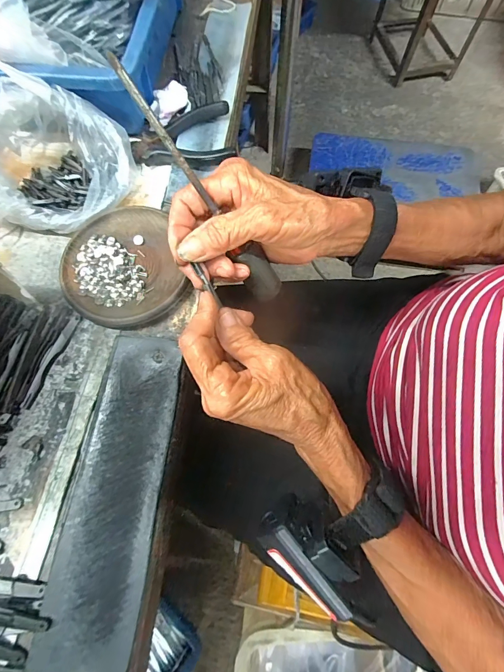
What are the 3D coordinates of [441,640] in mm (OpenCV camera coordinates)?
(109, 173, 214)

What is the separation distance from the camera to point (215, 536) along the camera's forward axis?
834 mm

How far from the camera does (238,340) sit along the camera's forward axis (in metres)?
0.220

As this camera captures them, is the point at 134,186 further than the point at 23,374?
Yes

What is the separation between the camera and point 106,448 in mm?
251

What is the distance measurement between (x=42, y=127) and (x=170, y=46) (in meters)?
0.221

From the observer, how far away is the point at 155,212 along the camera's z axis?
0.310m

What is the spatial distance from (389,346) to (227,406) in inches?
8.09

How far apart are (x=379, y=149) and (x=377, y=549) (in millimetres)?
1101

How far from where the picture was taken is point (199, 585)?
2.573 ft

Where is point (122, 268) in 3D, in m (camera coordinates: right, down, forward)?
(-0.114, -0.062, 0.299)

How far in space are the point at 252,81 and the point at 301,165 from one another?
0.321m

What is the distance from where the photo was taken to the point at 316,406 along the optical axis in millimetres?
209

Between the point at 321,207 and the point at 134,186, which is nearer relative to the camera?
the point at 321,207

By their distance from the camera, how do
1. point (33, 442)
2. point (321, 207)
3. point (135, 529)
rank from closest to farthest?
point (321, 207) → point (135, 529) → point (33, 442)

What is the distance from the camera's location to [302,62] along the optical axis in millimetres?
1301

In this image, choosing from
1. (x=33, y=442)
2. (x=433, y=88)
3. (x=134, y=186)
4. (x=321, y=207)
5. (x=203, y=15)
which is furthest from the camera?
(x=433, y=88)

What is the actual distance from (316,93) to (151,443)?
1471mm

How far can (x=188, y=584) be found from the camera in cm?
78.3

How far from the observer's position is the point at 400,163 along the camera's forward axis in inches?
39.17

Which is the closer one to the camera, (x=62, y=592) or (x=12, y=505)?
(x=62, y=592)

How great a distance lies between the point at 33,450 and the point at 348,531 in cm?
22.5

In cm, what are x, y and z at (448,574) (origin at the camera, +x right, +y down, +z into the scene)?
(11.7, 14.0, 21.8)
